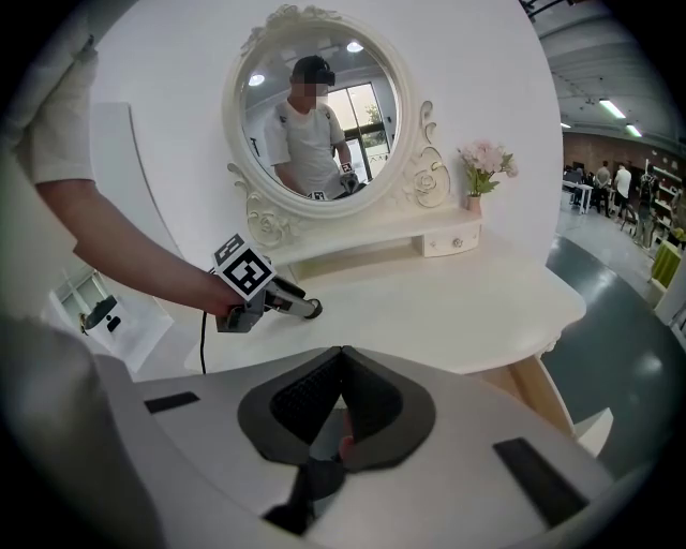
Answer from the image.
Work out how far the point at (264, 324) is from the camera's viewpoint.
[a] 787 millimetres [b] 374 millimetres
b

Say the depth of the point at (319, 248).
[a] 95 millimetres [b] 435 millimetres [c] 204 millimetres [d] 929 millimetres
b

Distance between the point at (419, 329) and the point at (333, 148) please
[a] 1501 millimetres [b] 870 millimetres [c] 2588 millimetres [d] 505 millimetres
d

